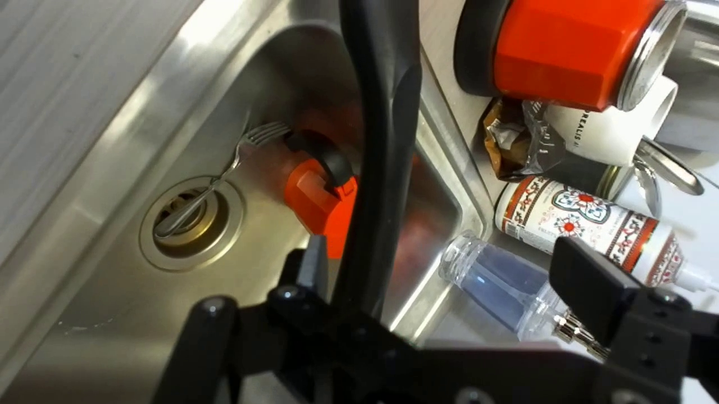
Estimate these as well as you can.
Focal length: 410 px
Prompt: What's the range from the camera to the sink located at 113,314 in inches? Tell me briefly.
Response: Roughly 16.7 in.

Prompt: Which lies at the greater depth: the surface at 86,112 or the surface at 369,339? Tell me briefly.
Response: The surface at 86,112 is the farther one.

Prompt: Roughly how far is the sink located at 113,314 from the surface at 586,19 in the actual scene in inches? Tell me briefly.
Response: Close to 19.2 in.

Prompt: Looking at this photo, is the surface at 153,18 or the surface at 321,126 farther from where the picture was taken? Tell me briefly.
Response: The more distant is the surface at 321,126.

Prompt: I want the one farther from the camera, the surface at 435,211 or the surface at 586,19. Tell me briefly.
Response: Looks like the surface at 435,211.

Prompt: What depth would a depth sensor at the camera report for the surface at 533,212 in inches? Tell me briefly.
Response: The camera is 20.0 in from the surface at 533,212.

Prompt: What's the spatial distance between the surface at 369,339 and the surface at 86,112 in inches? Tell me briefly.
Response: roughly 5.4 in

